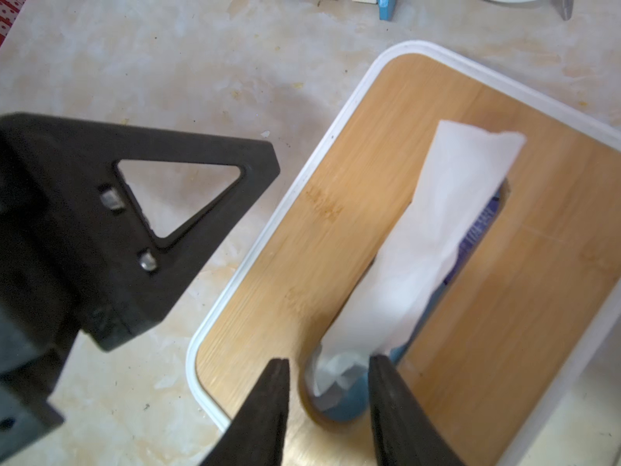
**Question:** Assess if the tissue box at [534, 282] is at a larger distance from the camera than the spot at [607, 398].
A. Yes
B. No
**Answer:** B.

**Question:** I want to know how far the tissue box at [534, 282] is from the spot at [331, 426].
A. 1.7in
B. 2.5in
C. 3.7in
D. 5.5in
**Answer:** C.

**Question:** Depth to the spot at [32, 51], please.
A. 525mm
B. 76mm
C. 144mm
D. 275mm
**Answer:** D.

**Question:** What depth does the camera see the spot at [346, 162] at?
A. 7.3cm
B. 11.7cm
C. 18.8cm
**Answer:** B.

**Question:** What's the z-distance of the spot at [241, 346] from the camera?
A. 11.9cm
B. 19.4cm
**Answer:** A.

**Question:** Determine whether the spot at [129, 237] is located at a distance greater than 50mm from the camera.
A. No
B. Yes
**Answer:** B.

